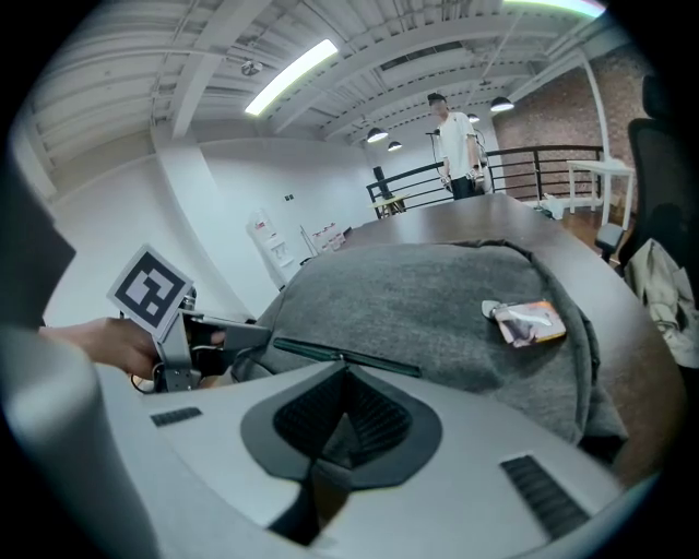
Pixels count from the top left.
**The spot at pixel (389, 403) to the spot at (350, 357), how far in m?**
0.06 metres

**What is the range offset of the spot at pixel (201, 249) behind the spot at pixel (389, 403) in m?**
1.41 metres

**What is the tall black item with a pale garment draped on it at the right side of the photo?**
An office chair

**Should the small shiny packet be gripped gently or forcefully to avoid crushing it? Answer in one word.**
Gently

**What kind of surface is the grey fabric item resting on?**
It is resting on a dark brown tabletop.

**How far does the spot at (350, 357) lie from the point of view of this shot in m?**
0.12 metres

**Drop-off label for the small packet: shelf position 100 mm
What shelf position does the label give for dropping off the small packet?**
The label gives a shelf position of 100 mm.

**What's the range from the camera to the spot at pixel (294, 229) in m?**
2.67 metres

